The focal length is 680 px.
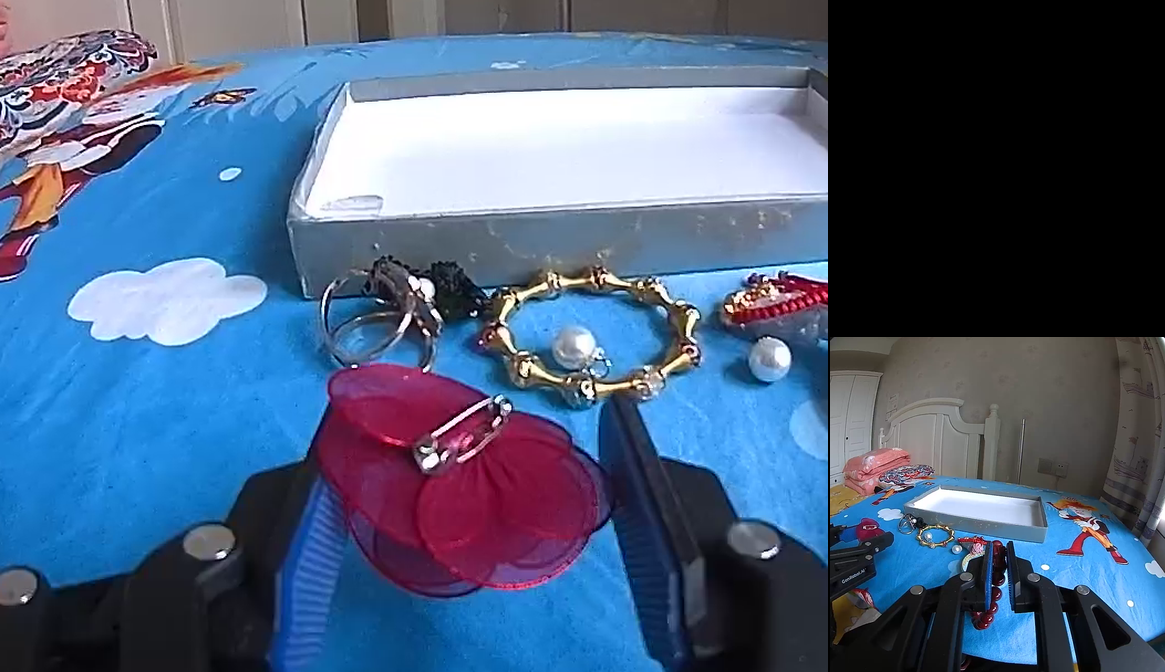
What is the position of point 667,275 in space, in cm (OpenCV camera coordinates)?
(9.6, -2.2, 24.6)

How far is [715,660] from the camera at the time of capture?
0.065 meters

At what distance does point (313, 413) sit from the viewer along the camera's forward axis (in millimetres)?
208

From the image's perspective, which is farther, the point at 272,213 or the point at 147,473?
the point at 272,213

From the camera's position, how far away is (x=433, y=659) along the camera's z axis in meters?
0.140

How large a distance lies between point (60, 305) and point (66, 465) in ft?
0.330

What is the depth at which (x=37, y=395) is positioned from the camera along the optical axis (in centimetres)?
22.2

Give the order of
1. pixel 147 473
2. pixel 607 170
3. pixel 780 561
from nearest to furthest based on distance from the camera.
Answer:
pixel 780 561
pixel 147 473
pixel 607 170

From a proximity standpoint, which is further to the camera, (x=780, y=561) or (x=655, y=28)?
(x=655, y=28)

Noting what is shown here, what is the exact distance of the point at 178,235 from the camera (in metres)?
0.307

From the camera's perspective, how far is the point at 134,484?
0.617 feet

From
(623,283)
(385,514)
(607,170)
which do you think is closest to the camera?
(385,514)

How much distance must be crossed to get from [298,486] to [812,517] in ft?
0.444

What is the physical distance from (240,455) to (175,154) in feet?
0.864

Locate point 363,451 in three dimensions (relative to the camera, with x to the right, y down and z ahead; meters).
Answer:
(-0.008, 0.018, 0.106)

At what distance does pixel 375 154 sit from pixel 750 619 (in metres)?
0.310

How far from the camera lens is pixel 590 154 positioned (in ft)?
1.082

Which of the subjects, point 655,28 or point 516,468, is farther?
point 655,28

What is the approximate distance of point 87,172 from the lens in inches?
15.14

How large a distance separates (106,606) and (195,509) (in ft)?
0.350

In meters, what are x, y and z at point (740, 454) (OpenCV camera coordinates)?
(0.091, 0.035, 0.175)

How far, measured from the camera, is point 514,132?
356 mm

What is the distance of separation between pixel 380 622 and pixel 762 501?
102 millimetres
